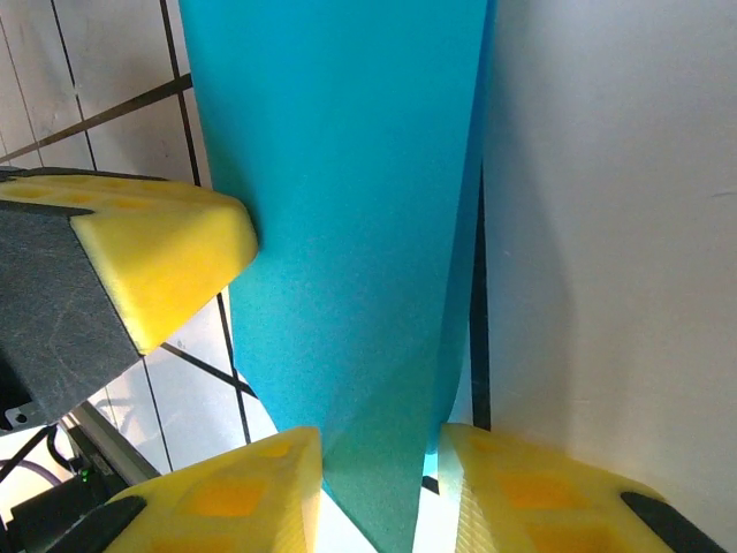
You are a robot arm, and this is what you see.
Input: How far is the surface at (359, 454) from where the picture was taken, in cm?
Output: The surface at (359, 454) sits about 11.3 centimeters away.
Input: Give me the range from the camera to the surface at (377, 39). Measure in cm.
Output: That's 7.7 centimeters.
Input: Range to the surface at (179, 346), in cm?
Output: Around 19.4 centimeters.
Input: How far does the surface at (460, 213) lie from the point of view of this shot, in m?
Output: 0.076 meters.
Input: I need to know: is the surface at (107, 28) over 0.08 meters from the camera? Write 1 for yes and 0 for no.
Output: 1
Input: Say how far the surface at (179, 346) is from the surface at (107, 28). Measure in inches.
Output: 4.9 inches or so.
